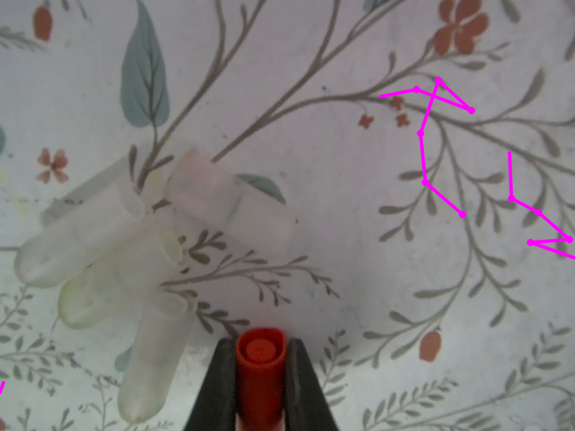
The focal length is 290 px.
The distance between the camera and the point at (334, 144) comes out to 86 mm.
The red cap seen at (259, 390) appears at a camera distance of 73 mm.
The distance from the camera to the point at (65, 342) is 94 mm.
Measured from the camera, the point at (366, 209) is 92 mm away.
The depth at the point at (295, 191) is 88 mm.
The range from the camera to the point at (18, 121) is 76 mm.
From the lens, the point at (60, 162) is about 80 mm away.
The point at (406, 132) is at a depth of 87 mm.
